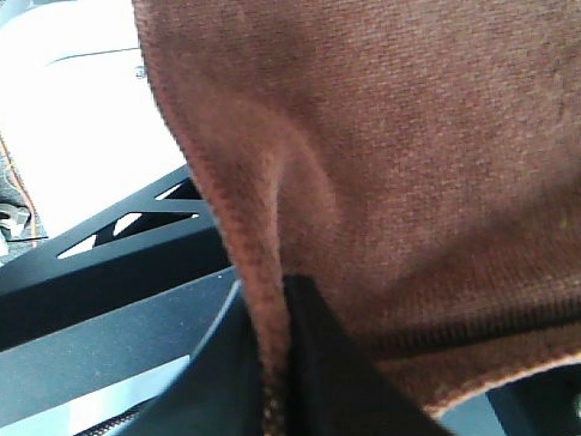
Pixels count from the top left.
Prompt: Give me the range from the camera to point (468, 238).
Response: roughly 15.5cm

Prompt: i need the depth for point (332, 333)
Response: roughly 9.5cm

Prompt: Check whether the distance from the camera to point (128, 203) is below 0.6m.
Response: yes

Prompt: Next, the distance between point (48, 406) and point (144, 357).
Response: roughly 4.6cm

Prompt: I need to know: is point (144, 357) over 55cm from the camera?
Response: no

